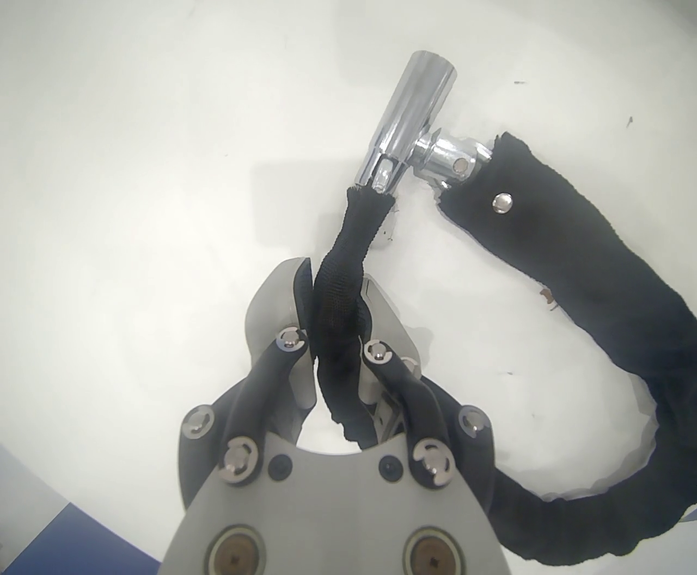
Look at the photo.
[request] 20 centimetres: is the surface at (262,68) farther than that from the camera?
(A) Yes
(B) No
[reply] (B) No
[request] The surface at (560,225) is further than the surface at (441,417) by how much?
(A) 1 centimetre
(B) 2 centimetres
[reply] (B) 2 centimetres
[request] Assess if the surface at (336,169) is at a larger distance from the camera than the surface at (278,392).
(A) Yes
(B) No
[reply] (A) Yes
